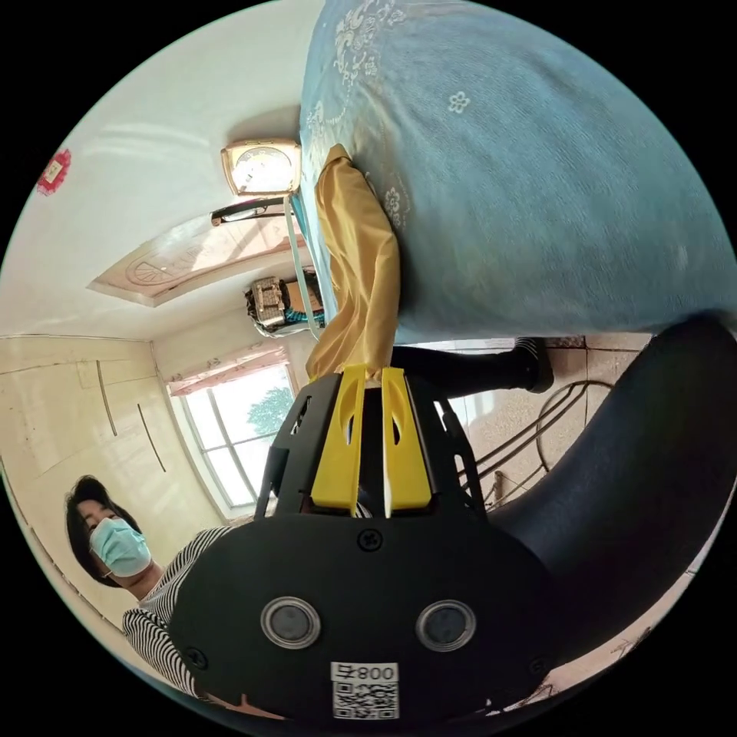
[INFO] the surface at (195, 330) distance from viewpoint: 242 cm
[INFO] the surface at (270, 309) range from camera: 205 cm
[INFO] the surface at (219, 378) observed depth: 255 cm
[INFO] depth reading for the surface at (209, 237): 112 cm
